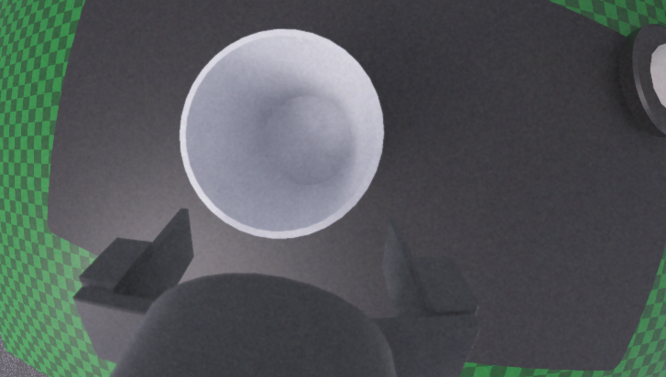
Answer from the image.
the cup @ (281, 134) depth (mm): 217
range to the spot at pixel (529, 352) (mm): 218
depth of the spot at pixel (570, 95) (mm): 199
